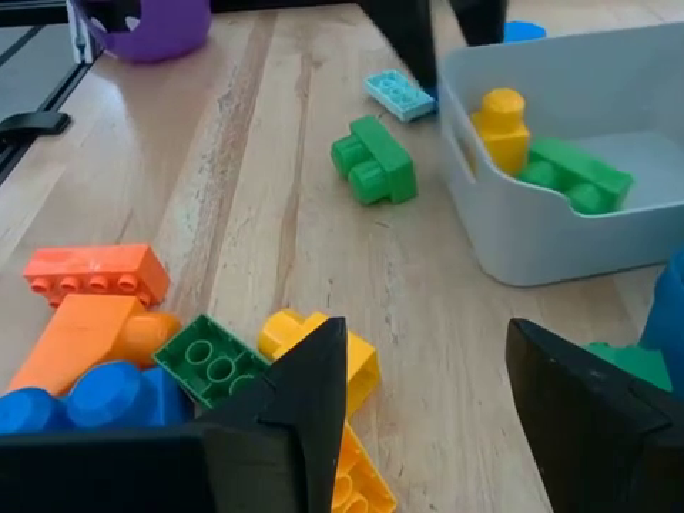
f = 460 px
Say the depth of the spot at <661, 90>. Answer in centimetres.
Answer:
31.9
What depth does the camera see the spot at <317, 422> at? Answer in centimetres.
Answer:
7.3
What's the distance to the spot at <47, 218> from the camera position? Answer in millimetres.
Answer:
344
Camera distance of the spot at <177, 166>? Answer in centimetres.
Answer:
37.0
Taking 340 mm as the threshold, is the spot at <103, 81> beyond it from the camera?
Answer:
Yes.
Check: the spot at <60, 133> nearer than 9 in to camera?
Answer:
No.
